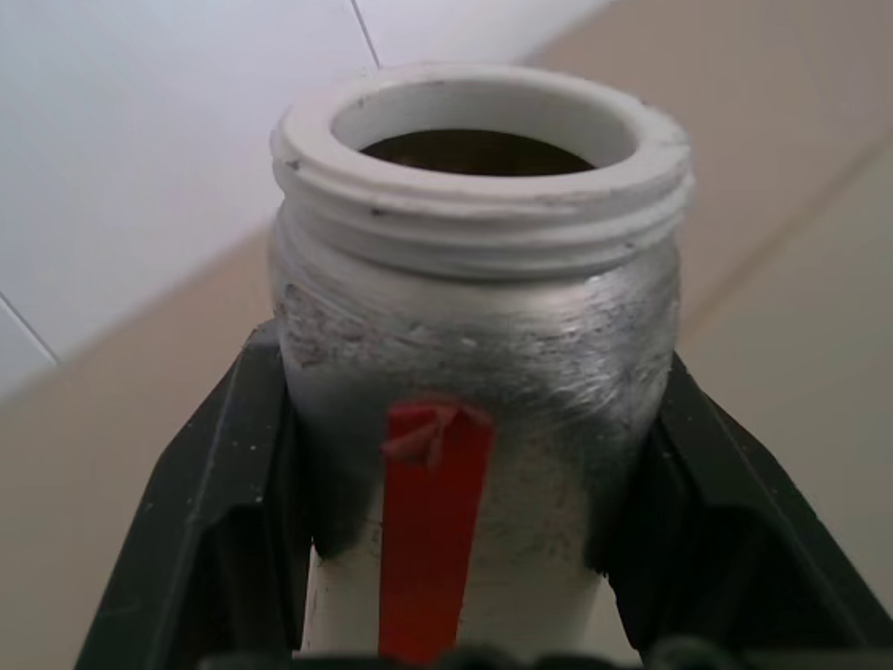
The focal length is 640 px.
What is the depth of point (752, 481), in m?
0.061
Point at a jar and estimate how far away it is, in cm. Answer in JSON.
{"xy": [481, 299], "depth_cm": 5.4}
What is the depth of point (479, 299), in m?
0.054
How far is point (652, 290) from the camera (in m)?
0.059
